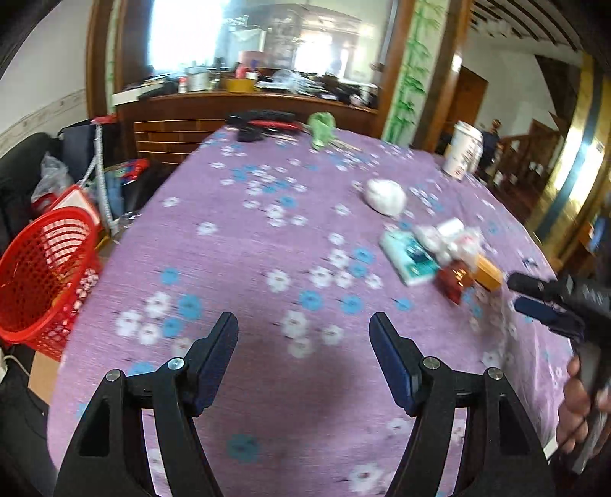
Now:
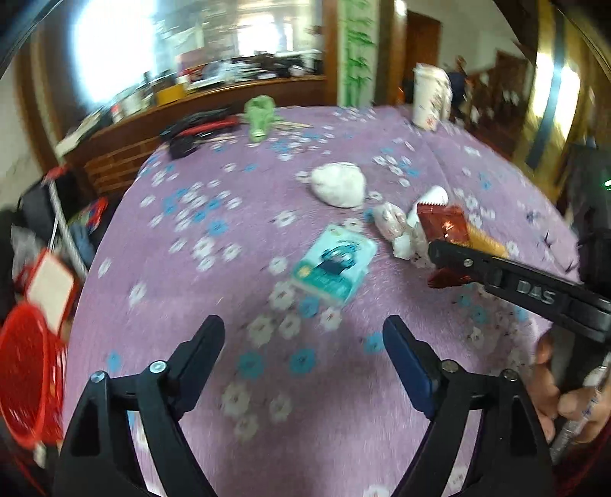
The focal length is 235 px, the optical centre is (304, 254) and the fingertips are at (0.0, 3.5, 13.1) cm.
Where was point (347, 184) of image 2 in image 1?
[394, 197]
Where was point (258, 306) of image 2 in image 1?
[319, 260]
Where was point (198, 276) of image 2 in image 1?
[269, 229]
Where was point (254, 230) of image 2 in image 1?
[317, 210]
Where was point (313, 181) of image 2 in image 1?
[367, 189]
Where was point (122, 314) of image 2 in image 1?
[188, 240]
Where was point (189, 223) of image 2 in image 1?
[260, 191]
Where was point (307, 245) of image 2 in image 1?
[358, 231]
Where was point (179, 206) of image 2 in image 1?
[249, 177]
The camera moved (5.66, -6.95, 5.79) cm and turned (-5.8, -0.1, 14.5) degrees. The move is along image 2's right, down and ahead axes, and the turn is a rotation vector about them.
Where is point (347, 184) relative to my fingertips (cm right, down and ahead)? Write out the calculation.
In image 1: (394, 197)
Lens distortion: too large to triangulate
Depth ≈ 26.4 cm
Right of the camera ≈ 5.1 cm
Down from the camera ≈ -8.1 cm
From the fingertips = (right, down, depth) - fingertips = (5.1, -8.1, 26.4) - (0.0, 3.5, 13.1) = (5.1, -11.6, 13.3) cm
Between the fingers? no
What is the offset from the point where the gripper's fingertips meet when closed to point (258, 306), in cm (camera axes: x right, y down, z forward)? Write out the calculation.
In image 1: (319, 260)
Lens distortion: small
Without the rotation = (319, 260) rotated by (5.8, 0.1, -14.5) degrees = (317, 232)
Parallax in y = 232 - 306 = -74 px
Pixels from centre = 232 - 254 = -22 px
Depth = (focal length × move down - pixels from centre × move ahead) / parallax = (235 × (-6.95) - (-22) × 5.79) / (-74) = (-1633.25 - (-127.38)) / (-74) = -1505.87 / (-74) = 20.3 cm
Right of the camera = (x - centre x) × depth / focal length = (258 - 304) × 20.3 / 235 = -4.0 cm
Down from the camera = (y - centre y) × depth / focal length = (306 - 254) × 20.3 / 235 = 4.5 cm
From the fingertips = (right, down, depth) - fingertips = (-4.0, 4.5, 20.3) - (0.0, 3.5, 13.1) = (-4.0, 1.0, 7.2) cm
Between the fingers? no
